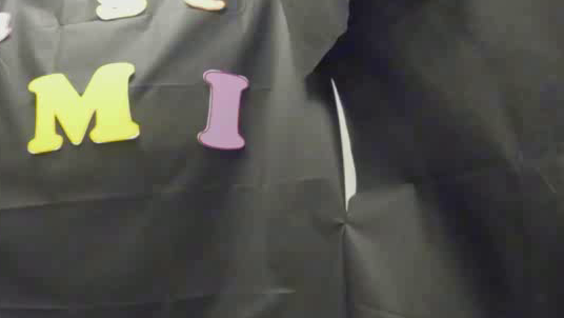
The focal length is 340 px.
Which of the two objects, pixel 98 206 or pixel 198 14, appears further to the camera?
pixel 198 14

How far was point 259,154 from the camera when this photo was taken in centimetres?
112.3

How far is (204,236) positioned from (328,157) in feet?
1.584

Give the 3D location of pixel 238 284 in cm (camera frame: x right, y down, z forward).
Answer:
(-13.1, 45.9, 101.0)

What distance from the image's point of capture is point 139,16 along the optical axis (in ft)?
3.777

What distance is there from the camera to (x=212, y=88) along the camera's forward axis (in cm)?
112.4

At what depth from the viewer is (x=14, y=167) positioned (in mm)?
895

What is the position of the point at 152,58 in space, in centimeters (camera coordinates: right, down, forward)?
(-42.3, -43.2, 109.9)

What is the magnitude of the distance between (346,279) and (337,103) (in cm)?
61.6

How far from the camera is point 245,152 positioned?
3.655 ft

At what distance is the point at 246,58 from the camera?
3.936 feet

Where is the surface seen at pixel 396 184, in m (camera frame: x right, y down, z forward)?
(0.283, 0.057, 0.803)

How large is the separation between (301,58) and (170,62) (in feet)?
1.458

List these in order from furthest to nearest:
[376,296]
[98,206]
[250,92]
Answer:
1. [250,92]
2. [98,206]
3. [376,296]

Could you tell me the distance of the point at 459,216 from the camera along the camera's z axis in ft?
1.978

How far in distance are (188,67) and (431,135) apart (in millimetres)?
829

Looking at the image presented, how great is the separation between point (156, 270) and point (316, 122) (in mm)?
741

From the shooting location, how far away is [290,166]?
1085mm

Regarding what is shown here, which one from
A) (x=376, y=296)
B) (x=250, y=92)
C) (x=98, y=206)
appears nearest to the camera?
(x=376, y=296)

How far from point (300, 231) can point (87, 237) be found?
2.224 feet

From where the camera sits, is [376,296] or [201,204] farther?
[201,204]

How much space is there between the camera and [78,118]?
3.222ft
